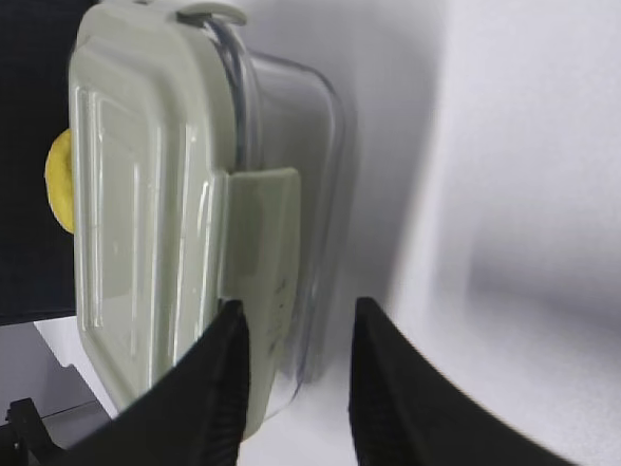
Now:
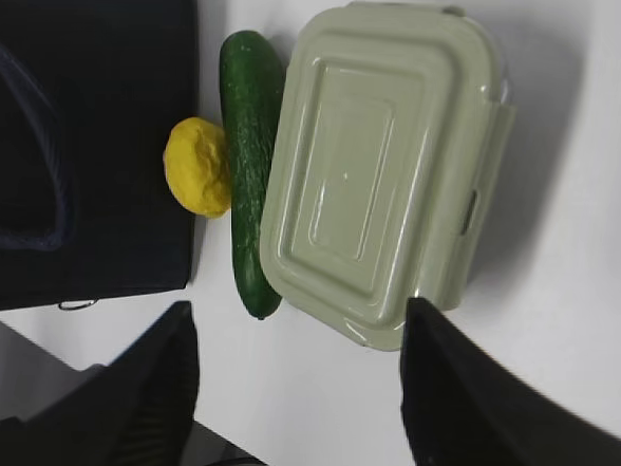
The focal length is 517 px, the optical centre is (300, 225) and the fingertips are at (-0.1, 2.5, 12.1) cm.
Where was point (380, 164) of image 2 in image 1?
[136, 234]
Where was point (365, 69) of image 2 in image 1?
[111, 100]
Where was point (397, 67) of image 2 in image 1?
[129, 103]
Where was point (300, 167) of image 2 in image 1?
[85, 221]
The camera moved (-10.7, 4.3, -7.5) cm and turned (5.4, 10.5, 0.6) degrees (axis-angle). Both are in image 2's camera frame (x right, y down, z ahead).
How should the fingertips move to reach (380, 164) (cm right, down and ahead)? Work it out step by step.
In image 1: (136, 234)
Lens distortion: small
Without the rotation = (136, 234) rotated by (-5.4, -10.5, -0.6) degrees = (23, 288)
Shift in x = 23 - 380 = -357 px
Pixels from centre = 23 - 300 = -277 px
Depth = (focal length * move right - pixels from centre * move ahead) / shift = (517 * (-10.7) - (-277) * (-7.5)) / (-357) = (-5531.9 - 2077.5) / (-357) = -7609.4 / (-357) = 21.3 cm
Right of the camera = (x - centre x) * depth / focal length = (380 - 300) * 21.3 / 517 = 3.3 cm
Down from the camera = (y - centre y) * depth / focal length = (164 - 225) * 21.3 / 517 = -2.5 cm
From the fingertips = (right, down, depth) - fingertips = (3.3, -2.5, 21.3) - (-0.1, 2.5, 12.1) = (3.4, -5.0, 9.2) cm
Between the fingers? no
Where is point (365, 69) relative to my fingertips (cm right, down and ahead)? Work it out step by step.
In image 1: (111, 100)
Lens distortion: small
Without the rotation = (111, 100) rotated by (-5.4, -10.5, -0.6) degrees = (-2, 145)
Shift in x = -2 - 365 = -367 px
Pixels from centre = -2 - 300 = -302 px
Depth = (focal length * move right - pixels from centre * move ahead) / shift = (517 * (-10.7) - (-302) * (-7.5)) / (-367) = (-5531.9 - 2265) / (-367) = -7796.9 / (-367) = 21.2 cm
Right of the camera = (x - centre x) * depth / focal length = (365 - 300) * 21.2 / 517 = 2.7 cm
Down from the camera = (y - centre y) * depth / focal length = (69 - 225) * 21.2 / 517 = -6.4 cm
From the fingertips = (right, down, depth) - fingertips = (2.7, -6.4, 21.2) - (-0.1, 2.5, 12.1) = (2.8, -8.9, 9.1) cm
Between the fingers? no
